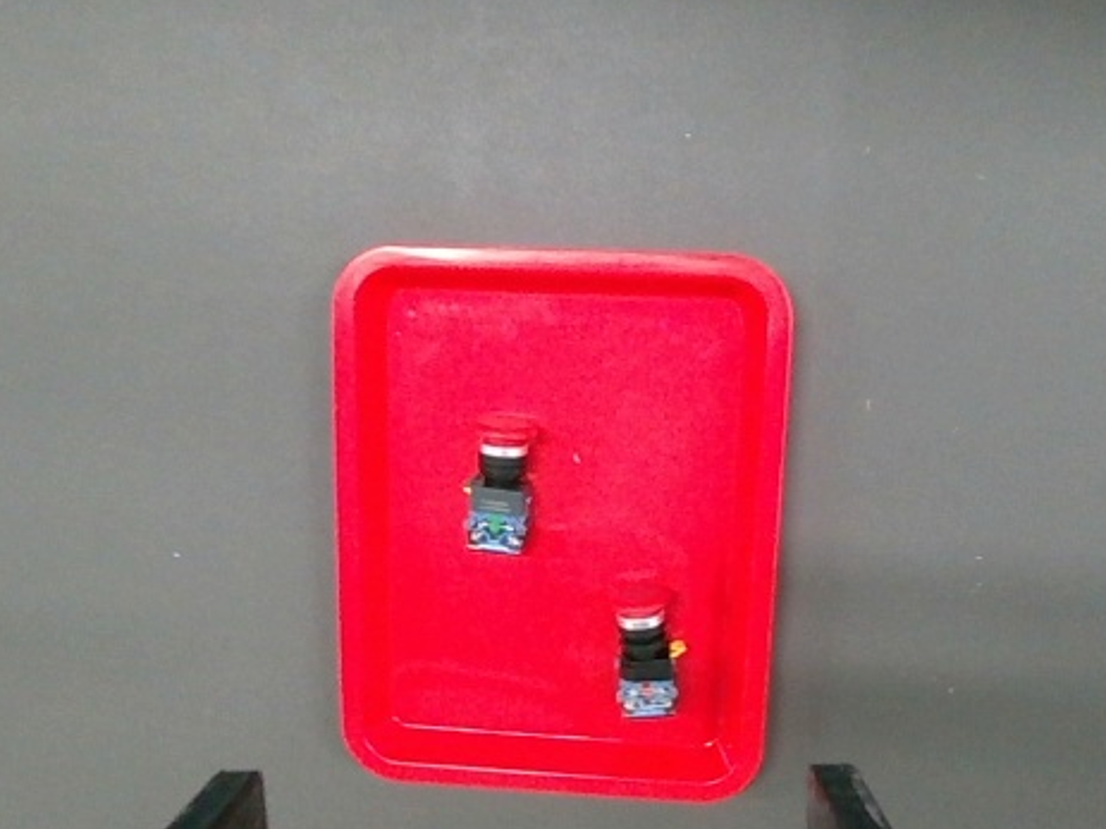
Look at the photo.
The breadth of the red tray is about 27 centimeters.
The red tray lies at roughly 55 centimeters from the camera.
